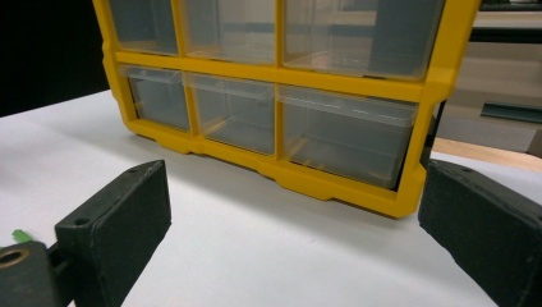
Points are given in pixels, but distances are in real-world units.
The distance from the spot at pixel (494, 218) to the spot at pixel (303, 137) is 0.208 m.
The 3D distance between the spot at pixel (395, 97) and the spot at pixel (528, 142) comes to 1.402 m.
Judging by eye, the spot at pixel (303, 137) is 0.272 m from the camera.
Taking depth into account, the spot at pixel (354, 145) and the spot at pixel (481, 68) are 1.132 m apart.
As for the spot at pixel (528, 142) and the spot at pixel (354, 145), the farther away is the spot at pixel (528, 142).
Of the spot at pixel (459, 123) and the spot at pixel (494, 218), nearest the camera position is the spot at pixel (494, 218).
